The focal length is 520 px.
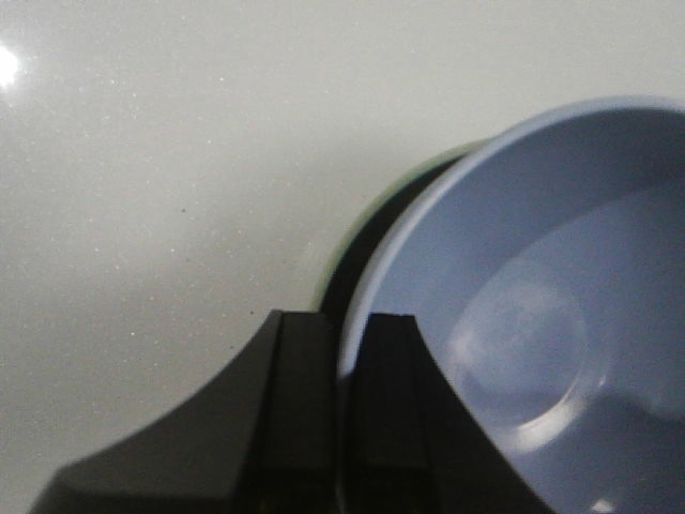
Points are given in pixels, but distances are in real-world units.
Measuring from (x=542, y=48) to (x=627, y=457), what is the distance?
14.7cm

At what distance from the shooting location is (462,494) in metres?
0.07

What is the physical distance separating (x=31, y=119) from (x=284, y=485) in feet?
0.54

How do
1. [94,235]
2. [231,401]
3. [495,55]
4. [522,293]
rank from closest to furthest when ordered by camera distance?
[231,401] < [522,293] < [94,235] < [495,55]

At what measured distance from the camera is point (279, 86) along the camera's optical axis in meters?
0.19

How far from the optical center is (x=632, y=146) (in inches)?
5.18

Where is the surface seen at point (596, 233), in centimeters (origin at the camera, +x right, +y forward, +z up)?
(7.4, 15.5, 0.0)

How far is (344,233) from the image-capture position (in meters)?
0.19

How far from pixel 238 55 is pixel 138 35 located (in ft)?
0.11

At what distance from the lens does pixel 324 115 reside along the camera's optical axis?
19.3 centimetres

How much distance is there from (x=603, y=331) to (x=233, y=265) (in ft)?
0.40

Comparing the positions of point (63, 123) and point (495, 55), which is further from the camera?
point (495, 55)

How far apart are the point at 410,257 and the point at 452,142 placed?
0.252 ft

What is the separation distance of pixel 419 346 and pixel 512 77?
14.0 centimetres

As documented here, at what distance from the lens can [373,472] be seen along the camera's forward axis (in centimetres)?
7.1

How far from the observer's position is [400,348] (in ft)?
0.33

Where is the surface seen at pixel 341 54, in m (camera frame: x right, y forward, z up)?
(-0.001, 0.195, 0.066)

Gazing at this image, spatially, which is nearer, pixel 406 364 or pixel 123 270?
pixel 406 364

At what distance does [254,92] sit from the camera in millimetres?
190

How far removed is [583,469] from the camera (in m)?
0.16

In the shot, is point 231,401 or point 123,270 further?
point 123,270

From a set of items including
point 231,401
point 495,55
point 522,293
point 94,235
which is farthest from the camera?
point 495,55

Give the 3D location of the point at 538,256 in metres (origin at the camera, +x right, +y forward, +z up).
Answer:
(0.059, 0.159, -0.007)
